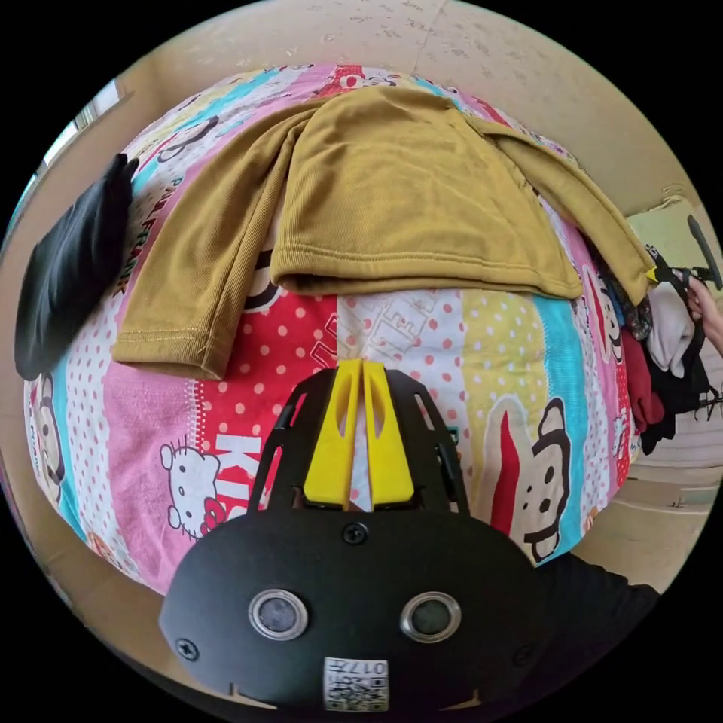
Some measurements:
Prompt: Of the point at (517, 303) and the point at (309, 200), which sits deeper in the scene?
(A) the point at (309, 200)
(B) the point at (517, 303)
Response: B

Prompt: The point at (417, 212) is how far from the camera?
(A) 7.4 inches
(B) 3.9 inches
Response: A

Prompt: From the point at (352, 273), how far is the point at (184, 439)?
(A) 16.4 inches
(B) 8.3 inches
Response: B

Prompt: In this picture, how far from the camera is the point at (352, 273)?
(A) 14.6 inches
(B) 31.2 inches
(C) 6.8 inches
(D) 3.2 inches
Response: C

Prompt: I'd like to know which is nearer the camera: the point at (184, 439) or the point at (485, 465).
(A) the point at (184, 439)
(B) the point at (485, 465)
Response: A

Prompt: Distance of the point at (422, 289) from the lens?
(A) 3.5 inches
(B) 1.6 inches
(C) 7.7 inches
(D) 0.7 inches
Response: C

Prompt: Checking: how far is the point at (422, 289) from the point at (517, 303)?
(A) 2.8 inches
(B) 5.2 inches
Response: B

